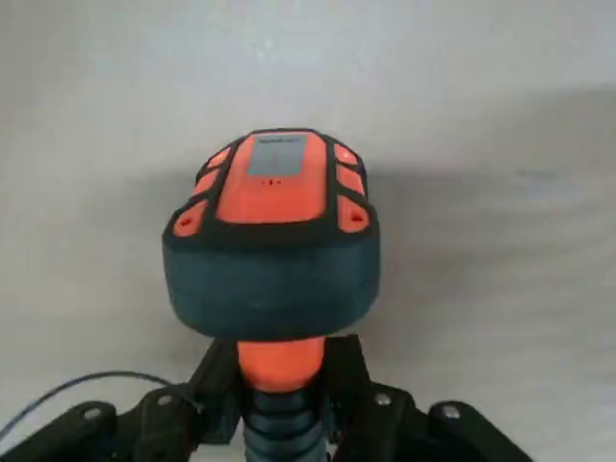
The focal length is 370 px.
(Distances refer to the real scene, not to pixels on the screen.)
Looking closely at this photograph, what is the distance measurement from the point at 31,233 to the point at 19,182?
1.07 inches

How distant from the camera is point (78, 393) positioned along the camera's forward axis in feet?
0.74

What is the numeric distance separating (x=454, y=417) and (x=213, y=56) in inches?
6.73

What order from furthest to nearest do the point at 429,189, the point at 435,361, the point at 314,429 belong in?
the point at 435,361
the point at 429,189
the point at 314,429

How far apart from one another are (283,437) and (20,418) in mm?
211

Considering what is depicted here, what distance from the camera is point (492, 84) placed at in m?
0.18

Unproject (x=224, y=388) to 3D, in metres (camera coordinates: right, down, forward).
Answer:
(-0.025, 0.045, 0.109)

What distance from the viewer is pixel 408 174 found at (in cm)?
19.0

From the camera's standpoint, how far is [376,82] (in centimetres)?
17.6

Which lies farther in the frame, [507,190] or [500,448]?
[507,190]

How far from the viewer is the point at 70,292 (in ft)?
0.67

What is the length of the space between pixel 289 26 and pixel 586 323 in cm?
23.3

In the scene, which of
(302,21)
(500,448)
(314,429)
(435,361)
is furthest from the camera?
(435,361)

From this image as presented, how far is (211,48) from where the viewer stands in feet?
0.56

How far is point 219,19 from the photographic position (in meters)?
0.17

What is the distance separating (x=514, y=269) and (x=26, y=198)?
0.26 meters

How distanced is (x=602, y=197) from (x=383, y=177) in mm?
118

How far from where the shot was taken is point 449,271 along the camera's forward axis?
207mm

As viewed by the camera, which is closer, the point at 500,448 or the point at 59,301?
the point at 500,448

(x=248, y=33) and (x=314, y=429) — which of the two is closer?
(x=314, y=429)

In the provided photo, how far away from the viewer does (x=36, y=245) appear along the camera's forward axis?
0.20 m

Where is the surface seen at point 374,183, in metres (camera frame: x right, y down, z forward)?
(0.033, -0.026, 0.191)

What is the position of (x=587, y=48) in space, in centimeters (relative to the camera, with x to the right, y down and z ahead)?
(13.0, -8.8, 17.3)
